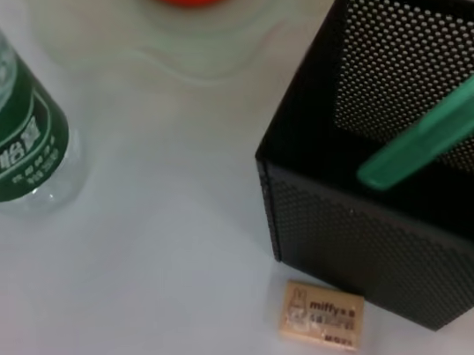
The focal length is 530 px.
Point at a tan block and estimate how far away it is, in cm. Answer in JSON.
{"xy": [323, 315], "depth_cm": 21.5}
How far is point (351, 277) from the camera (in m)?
0.208
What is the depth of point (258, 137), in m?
0.272
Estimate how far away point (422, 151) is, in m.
0.200
